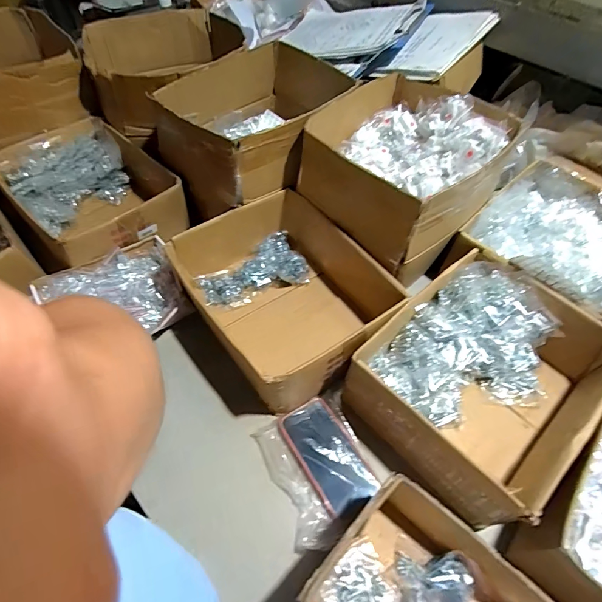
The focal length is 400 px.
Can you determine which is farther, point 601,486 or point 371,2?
point 371,2

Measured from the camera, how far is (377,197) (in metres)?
0.598

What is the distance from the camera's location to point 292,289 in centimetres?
73.9

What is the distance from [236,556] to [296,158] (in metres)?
0.602

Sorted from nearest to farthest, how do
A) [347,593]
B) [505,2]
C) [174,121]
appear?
[347,593]
[174,121]
[505,2]

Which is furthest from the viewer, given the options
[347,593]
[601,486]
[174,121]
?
[174,121]

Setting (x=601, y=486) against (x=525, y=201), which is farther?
(x=525, y=201)

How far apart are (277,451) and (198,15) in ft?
3.200

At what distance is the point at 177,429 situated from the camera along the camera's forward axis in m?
0.597

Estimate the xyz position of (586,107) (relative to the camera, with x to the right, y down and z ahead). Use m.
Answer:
(0.635, -0.431, 0.902)

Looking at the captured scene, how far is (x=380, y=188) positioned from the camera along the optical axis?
585 mm

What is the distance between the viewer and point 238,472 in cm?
56.0

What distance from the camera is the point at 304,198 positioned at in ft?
2.365

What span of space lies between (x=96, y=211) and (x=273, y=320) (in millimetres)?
485

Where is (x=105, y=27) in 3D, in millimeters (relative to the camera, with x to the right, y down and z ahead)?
(-496, -694, 976)

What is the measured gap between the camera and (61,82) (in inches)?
30.70

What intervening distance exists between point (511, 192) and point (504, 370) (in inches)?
13.77

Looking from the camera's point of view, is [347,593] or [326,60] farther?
[326,60]

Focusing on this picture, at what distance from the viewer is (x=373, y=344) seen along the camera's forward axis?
0.561 metres

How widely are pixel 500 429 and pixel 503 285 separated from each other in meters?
0.213

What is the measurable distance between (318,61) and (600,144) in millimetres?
586

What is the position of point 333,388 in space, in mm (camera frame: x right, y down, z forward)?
(50, 135, 624)

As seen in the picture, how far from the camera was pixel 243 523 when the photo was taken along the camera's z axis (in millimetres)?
527
